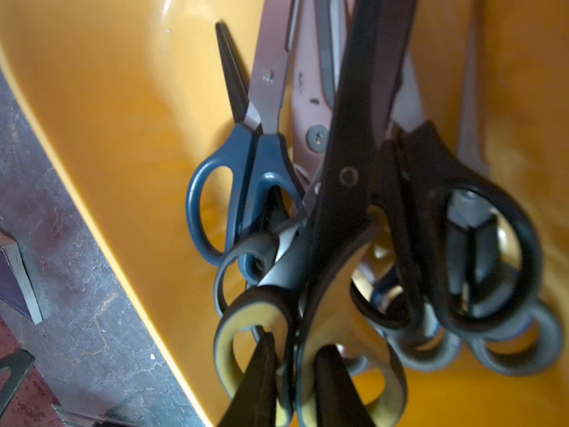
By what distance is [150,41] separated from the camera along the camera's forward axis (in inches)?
5.08

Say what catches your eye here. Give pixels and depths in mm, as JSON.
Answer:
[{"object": "storage box", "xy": [104, 111], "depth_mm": 113}]

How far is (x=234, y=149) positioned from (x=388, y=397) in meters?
0.11

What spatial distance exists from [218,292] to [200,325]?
2.3cm

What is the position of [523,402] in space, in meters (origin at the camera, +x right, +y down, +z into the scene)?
(0.096, 0.071, 0.093)

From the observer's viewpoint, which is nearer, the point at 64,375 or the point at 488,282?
the point at 488,282

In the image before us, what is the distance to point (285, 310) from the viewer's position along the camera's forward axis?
80 mm

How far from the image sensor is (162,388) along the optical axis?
28.8 cm

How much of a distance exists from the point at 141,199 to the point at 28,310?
0.40 metres

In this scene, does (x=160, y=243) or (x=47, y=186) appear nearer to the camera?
(x=160, y=243)

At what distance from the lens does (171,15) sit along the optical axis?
0.411ft

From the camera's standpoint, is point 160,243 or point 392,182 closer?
point 392,182

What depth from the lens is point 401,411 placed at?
0.08 metres

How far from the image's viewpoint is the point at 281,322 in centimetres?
8.0

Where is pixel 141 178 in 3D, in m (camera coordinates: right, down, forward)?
(-0.070, -0.016, 0.119)

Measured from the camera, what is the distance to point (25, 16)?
0.09 m

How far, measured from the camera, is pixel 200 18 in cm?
12.1

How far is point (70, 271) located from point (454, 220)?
36.9 cm
